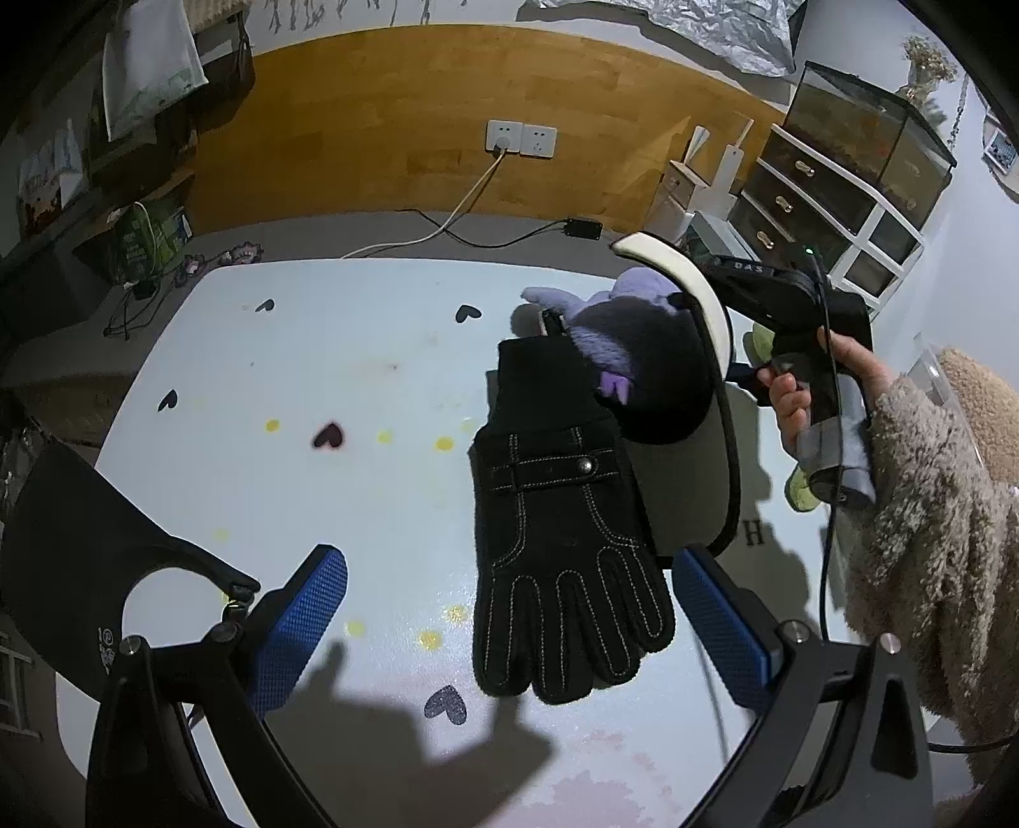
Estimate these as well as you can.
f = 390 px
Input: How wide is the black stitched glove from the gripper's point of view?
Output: 4.7 inches
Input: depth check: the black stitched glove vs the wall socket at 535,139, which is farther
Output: the wall socket
